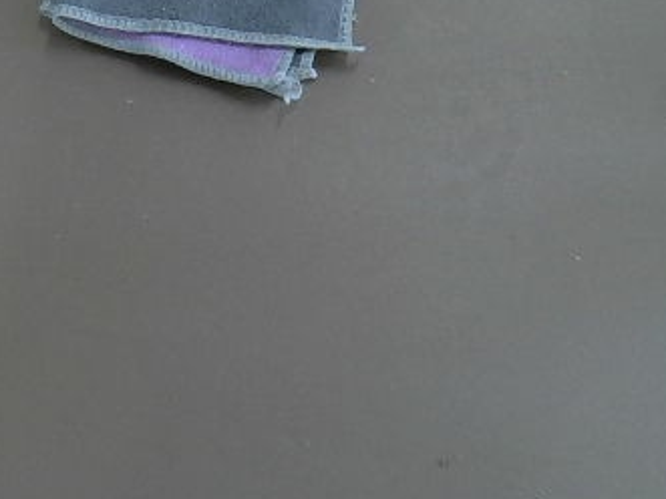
What's the distance to the spot at (610,471) from the camera position? Roughly is fine. Don't use digits. -> Three hundred sixty-seven millimetres.
Quick one: depth of the spot at (477,63)? Roughly is fine. Don't use digits. -> Four hundred twenty-four millimetres.
Work out how far the spot at (97,318) is from the camera's viewpoint. Roughly is fine. Don't use digits. -> Three hundred sixty-eight millimetres.
Give me the direct distance from the spot at (125,59) to the spot at (610,471). Roughly is fine. Don't use digits. -> Two hundred sixty-four millimetres.
If you measured straight from the spot at (475,224) to the spot at (97,318) with a ruler, what would you get? Roughly is fine. Don't use digits. -> One hundred sixty-one millimetres.
